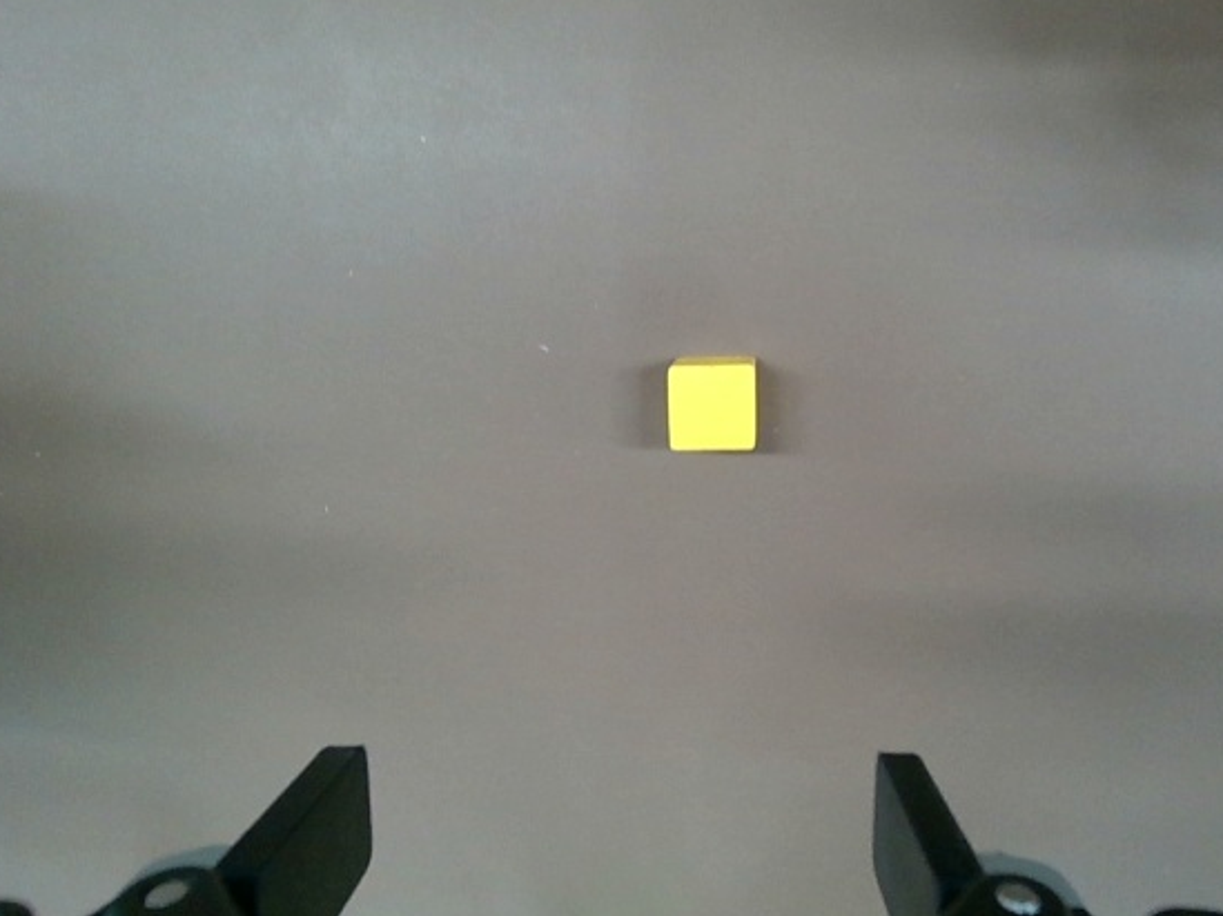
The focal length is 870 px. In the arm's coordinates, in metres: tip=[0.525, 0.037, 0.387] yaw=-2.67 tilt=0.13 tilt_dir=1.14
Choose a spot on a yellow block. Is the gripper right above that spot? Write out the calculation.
Yellow block: pixel (711, 402)
Where the gripper would land: (721, 449)
Gap right in the picture ≈ -0.005 m
Gap up in the picture ≈ 0.027 m
Picture right, in the arm's axes = (cos(yaw), sin(yaw)) = (cos(-2.67), sin(-2.67)) = (-0.891, -0.454)
Picture up, in the arm's axes = (-sin(yaw), cos(yaw)) = (0.454, -0.891)
Move = gap right × picture right + gap up × picture up = -0.005 × (-0.891, -0.454) + 0.027 × (0.454, -0.891) = (0.017, -0.022) m
Goal = tip + move = (0.525, 0.037) + (0.017, -0.022) = (0.542, 0.015) m
Length of the move = √(0.017² + (-0.022)²) = 0.028 m
Lined up (within 0.02 m)? 0.028 ≥ 0.02, so no
